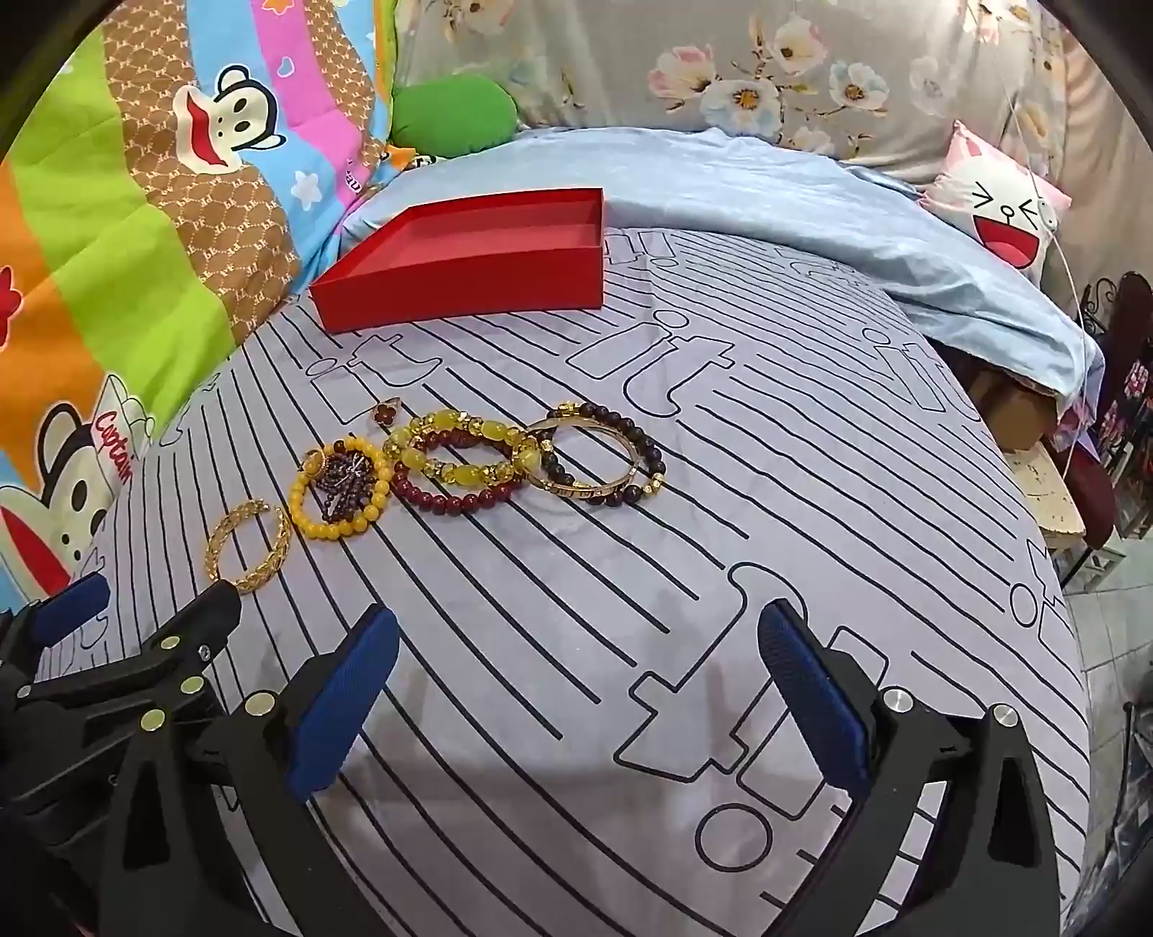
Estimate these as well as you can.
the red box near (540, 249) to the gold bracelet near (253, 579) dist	269 mm
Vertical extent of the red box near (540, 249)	50 mm
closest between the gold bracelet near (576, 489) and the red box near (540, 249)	the gold bracelet
